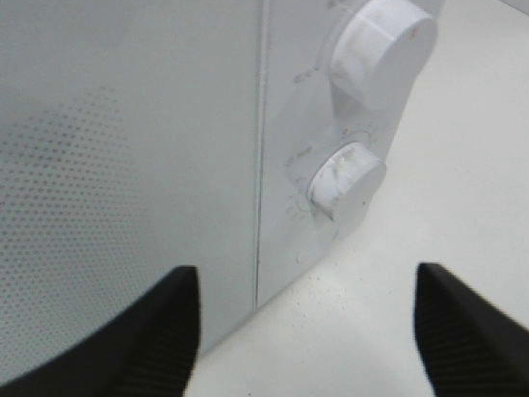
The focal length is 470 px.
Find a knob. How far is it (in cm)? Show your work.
Position in the image: (383, 46)
Edges: (356, 99), (408, 1)
Span in the image = √((408 - 356)² + (99 - 1)²) = 111 px
True span ≈ 4.0 cm
Depth = focal length × true span / span in the image = 470 × 4.0 / 111 = 16.9 cm
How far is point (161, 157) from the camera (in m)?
0.143
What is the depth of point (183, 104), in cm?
13.7
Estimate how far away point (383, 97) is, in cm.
18.9
